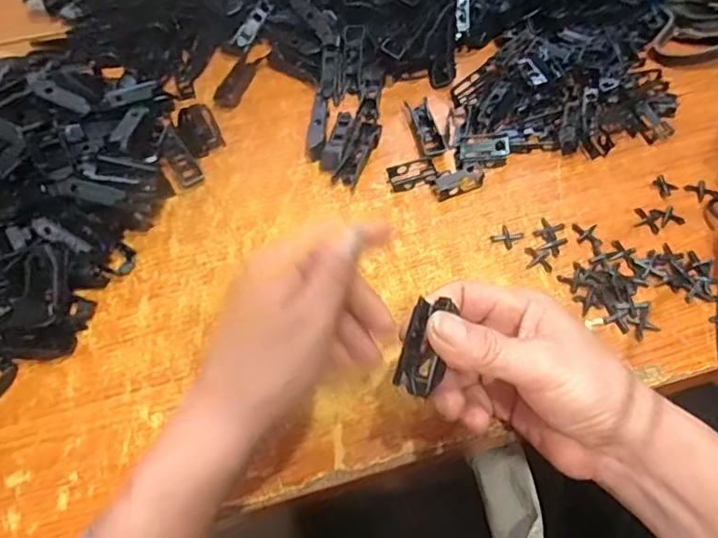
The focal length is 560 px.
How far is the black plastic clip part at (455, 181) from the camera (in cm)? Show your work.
Edges: (433, 190), (484, 172)
Real span ~ 4.2 cm
Span in pixels = sqrt((484 - 433)**2 + (190 - 172)**2) = 54 px
Depth = focal length * real span / span in pixels = 560 * 4.2 / 54 = 43.6 cm
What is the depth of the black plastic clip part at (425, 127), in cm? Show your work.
Edges: (417, 105), (436, 156)
Real span ~ 4.5 cm
Span in pixels = sqrt((436 - 417)**2 + (156 - 105)**2) = 54 px
Depth = focal length * real span / span in pixels = 560 * 4.5 / 54 = 46.7 cm
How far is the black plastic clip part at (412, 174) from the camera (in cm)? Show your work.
Edges: (387, 182), (435, 167)
Real span ~ 4.0 cm
Span in pixels = sqrt((435 - 387)**2 + (182 - 167)**2) = 50 px
Depth = focal length * real span / span in pixels = 560 * 4.0 / 50 = 44.8 cm
